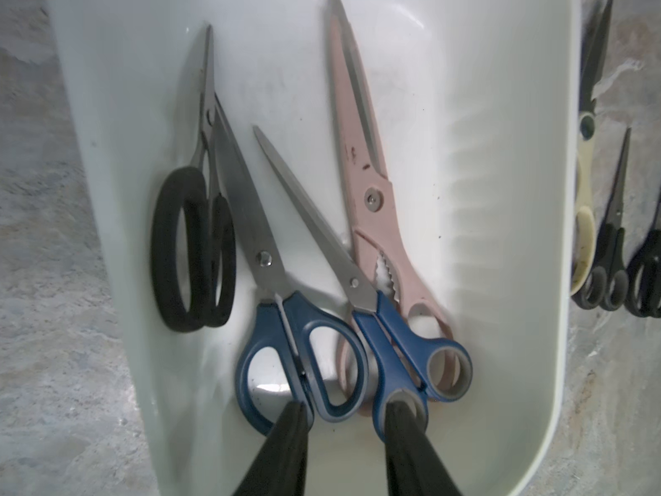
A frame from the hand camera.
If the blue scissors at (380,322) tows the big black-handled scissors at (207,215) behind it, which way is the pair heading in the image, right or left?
right
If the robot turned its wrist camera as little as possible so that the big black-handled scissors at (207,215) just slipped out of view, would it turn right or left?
right
